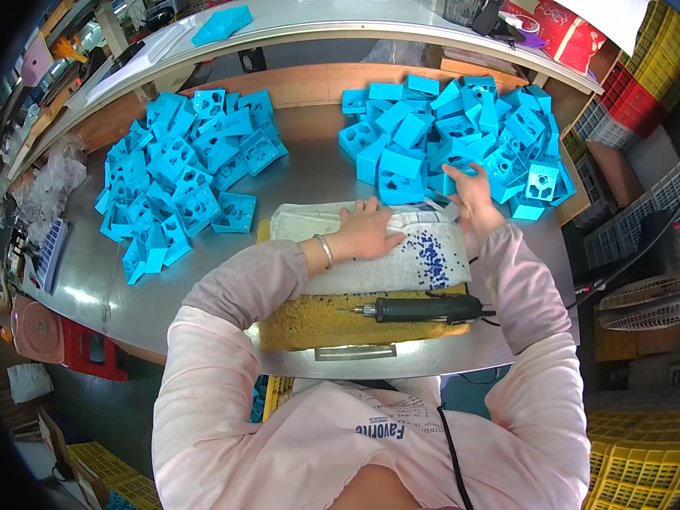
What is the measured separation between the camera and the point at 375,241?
0.415 metres

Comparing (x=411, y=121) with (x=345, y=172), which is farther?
(x=345, y=172)

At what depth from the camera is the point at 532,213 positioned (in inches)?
18.93

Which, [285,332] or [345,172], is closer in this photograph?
[285,332]

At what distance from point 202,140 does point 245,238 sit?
292 millimetres

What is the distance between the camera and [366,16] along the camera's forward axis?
0.942 feet

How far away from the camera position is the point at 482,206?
351 mm

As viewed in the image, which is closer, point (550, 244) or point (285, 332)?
point (285, 332)

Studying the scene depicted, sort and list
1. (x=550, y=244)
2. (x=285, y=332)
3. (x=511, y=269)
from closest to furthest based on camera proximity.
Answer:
(x=511, y=269) → (x=285, y=332) → (x=550, y=244)

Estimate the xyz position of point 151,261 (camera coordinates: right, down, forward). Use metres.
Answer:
(-0.419, 0.018, 0.469)

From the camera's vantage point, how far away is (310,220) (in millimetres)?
479

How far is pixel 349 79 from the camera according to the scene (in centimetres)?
56.6

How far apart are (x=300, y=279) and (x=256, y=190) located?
32.8 centimetres

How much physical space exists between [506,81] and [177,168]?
2.805 feet

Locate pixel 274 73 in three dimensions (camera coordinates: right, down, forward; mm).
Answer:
(-182, -467, 545)

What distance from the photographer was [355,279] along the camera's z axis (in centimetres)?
44.8

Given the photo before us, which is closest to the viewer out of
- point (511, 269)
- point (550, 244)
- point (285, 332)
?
point (511, 269)

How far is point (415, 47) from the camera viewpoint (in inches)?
21.17

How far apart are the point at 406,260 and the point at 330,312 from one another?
0.525 feet

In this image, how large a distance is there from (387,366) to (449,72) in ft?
2.256

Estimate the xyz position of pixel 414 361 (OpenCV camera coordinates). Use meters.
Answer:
(0.129, 0.192, 0.426)

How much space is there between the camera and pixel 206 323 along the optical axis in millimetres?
253

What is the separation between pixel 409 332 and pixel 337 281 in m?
0.155
